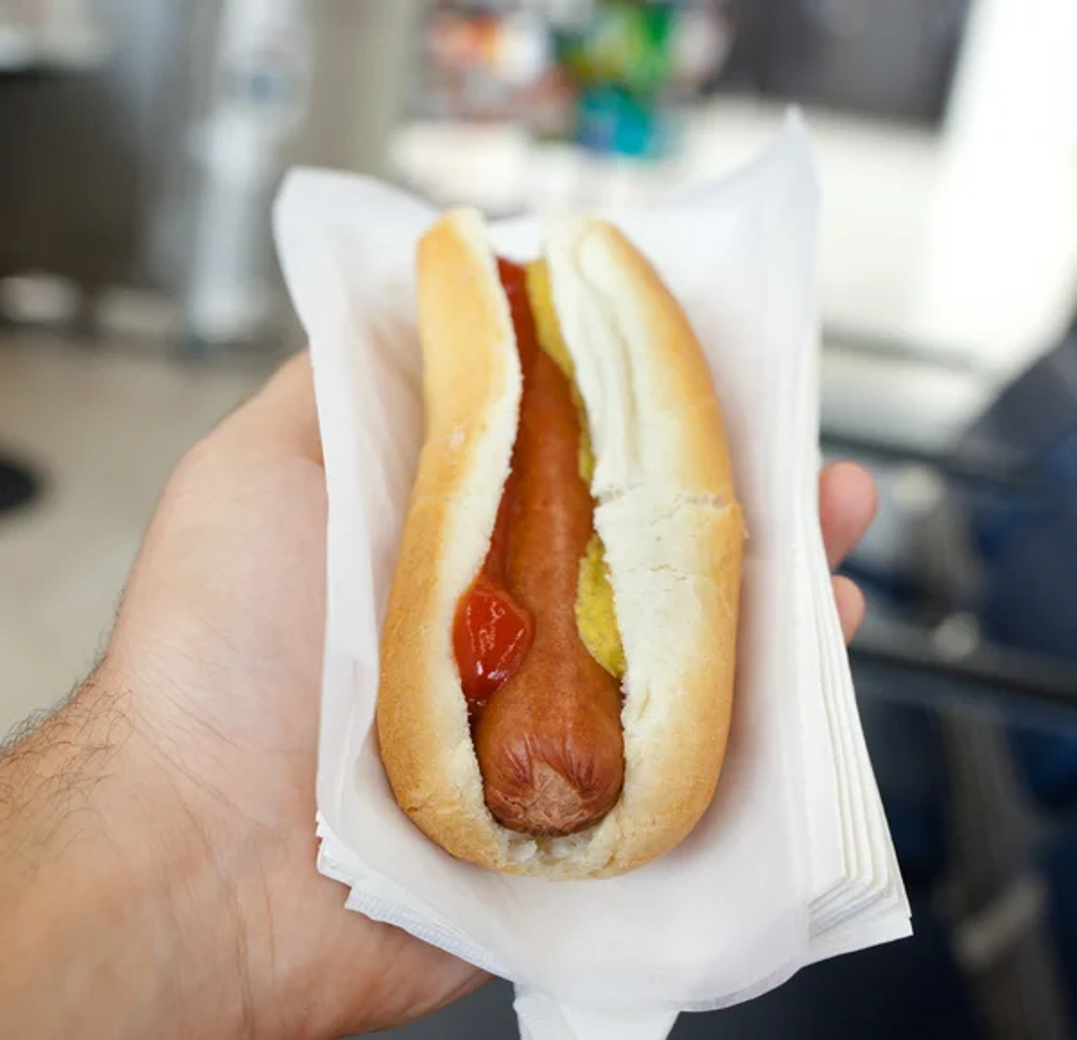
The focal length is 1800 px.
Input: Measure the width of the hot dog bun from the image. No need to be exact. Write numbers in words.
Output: sixty-six millimetres
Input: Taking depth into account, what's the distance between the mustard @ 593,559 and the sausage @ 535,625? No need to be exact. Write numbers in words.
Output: thirty millimetres
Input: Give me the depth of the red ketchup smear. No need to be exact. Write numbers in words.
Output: three hundred forty-four millimetres
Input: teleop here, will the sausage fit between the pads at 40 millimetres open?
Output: yes
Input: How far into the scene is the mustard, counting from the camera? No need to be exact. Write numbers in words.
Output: three hundred sixty-three millimetres
